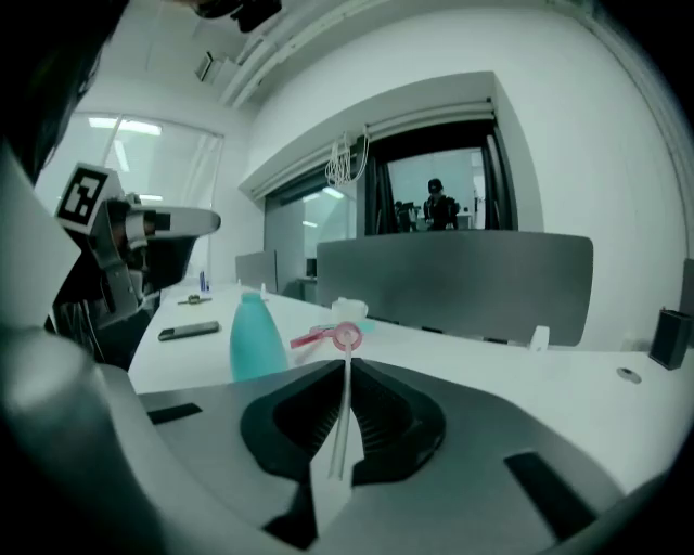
Compared with the bottle seen at (258, 339), pixel (262, 181) is farther from the lens by 119.0cm.
Measured from the camera, pixel (423, 293) is 38.0cm away.
Looking at pixel (299, 312) and pixel (367, 282), the camera sits closer to pixel (367, 282).
Pixel (203, 305) has a depth from the camera of 59.2cm.
The z-distance from the camera to pixel (435, 249) is 35.2cm.
